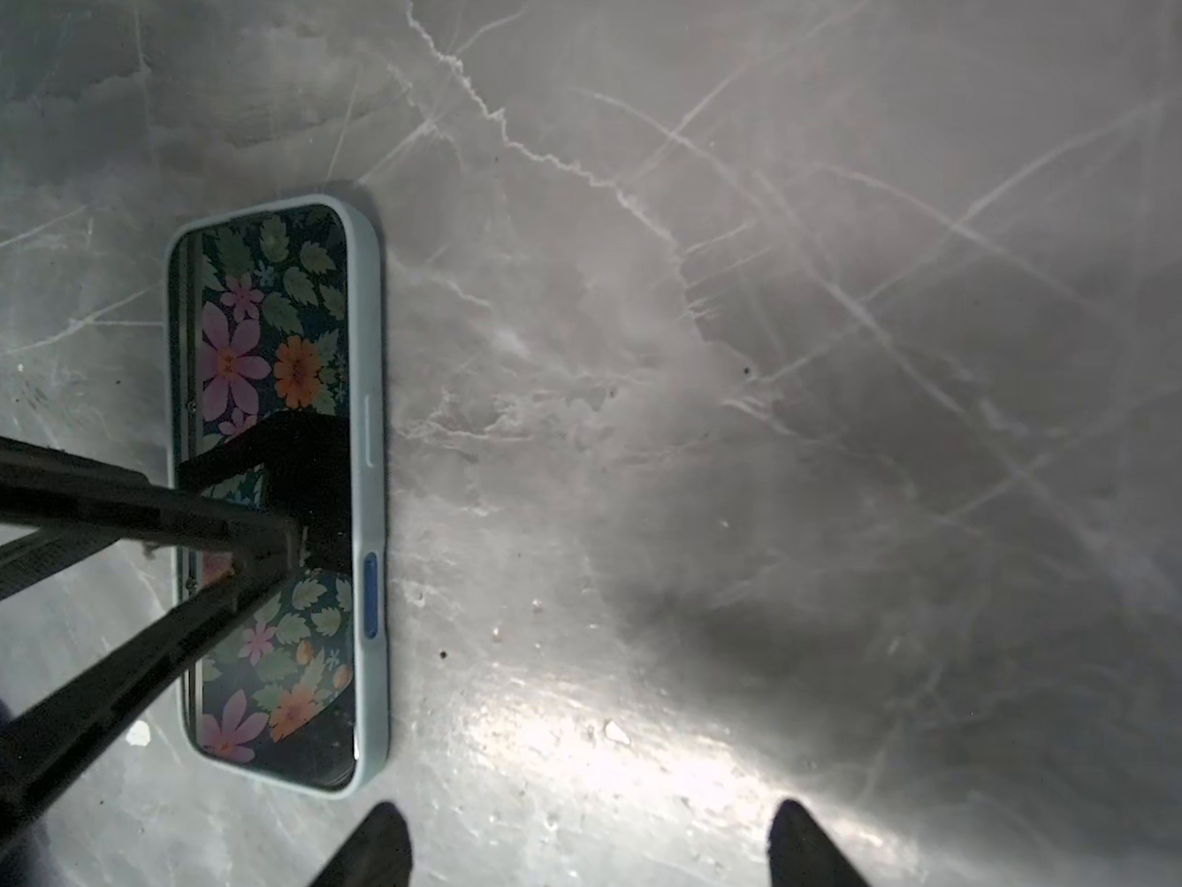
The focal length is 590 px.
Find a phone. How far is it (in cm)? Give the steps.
Pixel: (273, 272)
Endpoints: (271, 204), (286, 784)
Size in the image = √((286 − 271)² + (784 − 204)²) = 580 px
Physical size ≈ 15.6 cm
Distance from the camera = focal length × physical size ÷ size in the image = 590 × 15.6 ÷ 580 = 15.9 cm
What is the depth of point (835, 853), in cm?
8.0
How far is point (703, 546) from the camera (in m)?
0.132
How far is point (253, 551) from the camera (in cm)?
14.4
